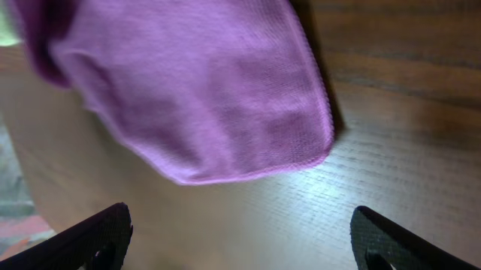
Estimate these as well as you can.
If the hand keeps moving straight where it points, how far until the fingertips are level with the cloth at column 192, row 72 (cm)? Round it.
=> About 10 cm, forward only.
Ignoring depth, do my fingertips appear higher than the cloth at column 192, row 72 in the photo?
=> No.
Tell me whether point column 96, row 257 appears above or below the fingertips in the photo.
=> In the photo, point column 96, row 257 is below the fingertips.
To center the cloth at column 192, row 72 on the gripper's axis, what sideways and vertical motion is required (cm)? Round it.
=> You'd move 3 cm to the left and 4 cm up.
